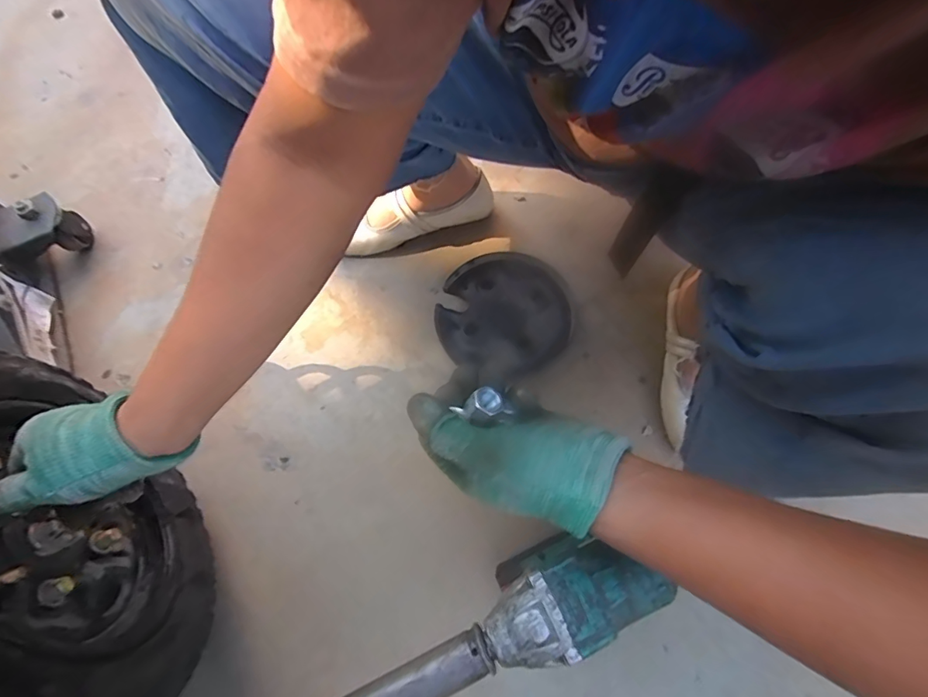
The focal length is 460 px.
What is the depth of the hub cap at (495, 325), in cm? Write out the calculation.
Opposite edges: (434, 316), (573, 316)
Physical size: about 18.9 cm
Apparent size = 573 - 434 = 139 px
Distance from the camera = focal length * physical size / apparent size = 460 * 18.9 / 139 = 62.5 cm
